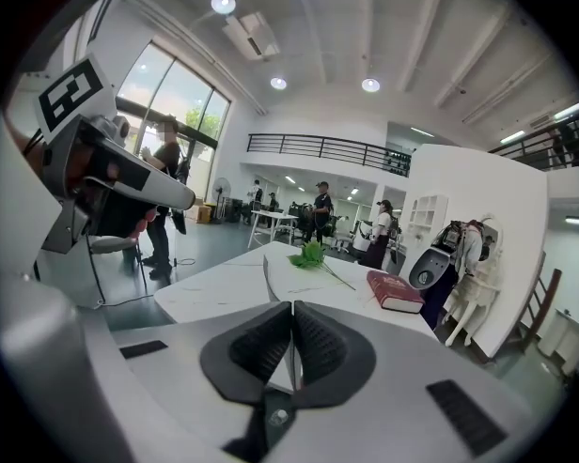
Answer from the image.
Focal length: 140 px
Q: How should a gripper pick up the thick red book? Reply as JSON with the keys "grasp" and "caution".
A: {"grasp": "close the jaws firmly across the spine and the opposite edge, or across the covers if one edge can be reached", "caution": "keep the book shut and level so the covers do not swing open"}
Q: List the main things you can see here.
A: Gripper jaws, white table, red book, green leafy item, people, fan, railing
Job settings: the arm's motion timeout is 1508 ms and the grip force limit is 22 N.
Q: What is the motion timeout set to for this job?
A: The motion timeout is set to 1508 ms.
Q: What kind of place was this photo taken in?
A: A large, bright indoor workspace
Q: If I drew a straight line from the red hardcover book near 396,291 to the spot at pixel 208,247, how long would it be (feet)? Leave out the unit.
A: 9.1
